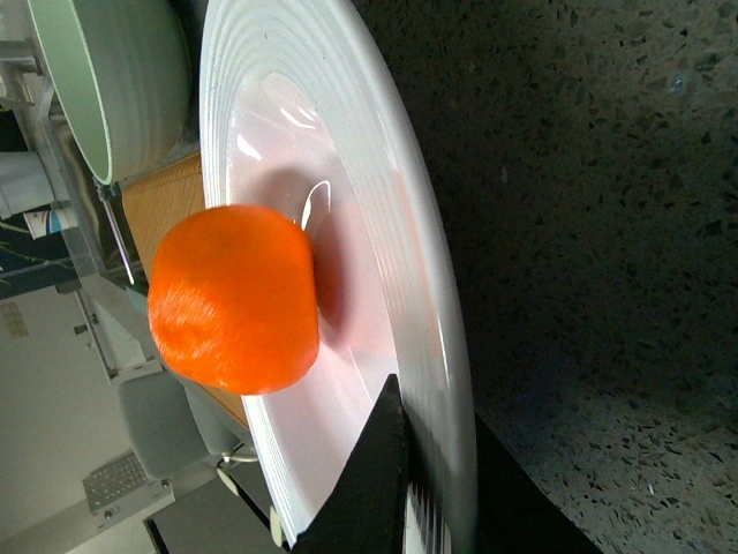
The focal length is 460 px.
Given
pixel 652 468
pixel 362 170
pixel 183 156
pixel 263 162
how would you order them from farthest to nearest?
pixel 183 156, pixel 263 162, pixel 652 468, pixel 362 170

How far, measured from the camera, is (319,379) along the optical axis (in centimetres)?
20.0

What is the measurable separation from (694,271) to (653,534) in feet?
0.23

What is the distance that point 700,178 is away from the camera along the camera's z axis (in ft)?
0.26

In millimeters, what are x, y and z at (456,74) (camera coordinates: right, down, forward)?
(21, -51, 111)

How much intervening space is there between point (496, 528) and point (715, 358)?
0.06 metres

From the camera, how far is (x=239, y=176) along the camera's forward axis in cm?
19.9

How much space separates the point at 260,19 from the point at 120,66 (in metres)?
0.13

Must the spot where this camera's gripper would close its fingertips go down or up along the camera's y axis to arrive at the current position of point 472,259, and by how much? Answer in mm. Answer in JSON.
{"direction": "up", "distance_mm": 29}

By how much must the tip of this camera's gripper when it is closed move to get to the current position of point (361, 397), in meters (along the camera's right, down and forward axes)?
(-0.011, 0.021, 0.074)

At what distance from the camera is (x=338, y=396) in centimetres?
19.0

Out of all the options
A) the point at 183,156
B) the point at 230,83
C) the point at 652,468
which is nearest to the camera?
the point at 652,468

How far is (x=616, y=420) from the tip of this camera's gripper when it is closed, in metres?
0.05

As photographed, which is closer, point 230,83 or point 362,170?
point 362,170

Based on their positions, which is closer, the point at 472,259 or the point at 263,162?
the point at 472,259

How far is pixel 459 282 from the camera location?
13.4 centimetres

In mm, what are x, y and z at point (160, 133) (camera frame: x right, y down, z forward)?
(-115, -82, 250)

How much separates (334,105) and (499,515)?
3.05 inches

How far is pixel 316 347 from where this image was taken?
0.555ft

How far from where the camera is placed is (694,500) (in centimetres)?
10.2

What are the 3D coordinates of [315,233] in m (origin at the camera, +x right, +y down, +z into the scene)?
(-0.021, -0.019, 0.176)

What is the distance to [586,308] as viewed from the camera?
4.15 inches

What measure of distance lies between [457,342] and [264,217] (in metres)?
0.11

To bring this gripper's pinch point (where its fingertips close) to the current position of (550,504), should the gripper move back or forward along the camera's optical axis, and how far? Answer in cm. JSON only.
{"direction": "back", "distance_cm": 3.5}

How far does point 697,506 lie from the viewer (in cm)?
10.2

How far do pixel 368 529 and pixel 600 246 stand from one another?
7.4 centimetres
